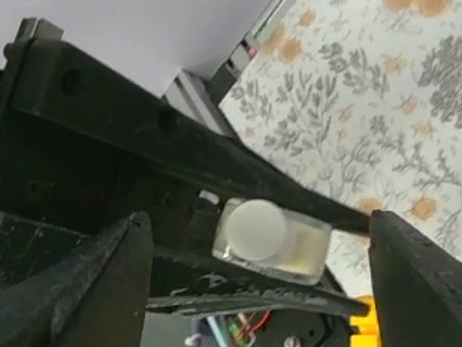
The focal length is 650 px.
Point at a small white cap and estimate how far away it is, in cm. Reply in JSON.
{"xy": [257, 228], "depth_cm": 19.9}
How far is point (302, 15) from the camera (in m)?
0.698
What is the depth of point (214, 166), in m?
0.202
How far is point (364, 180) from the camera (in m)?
0.574
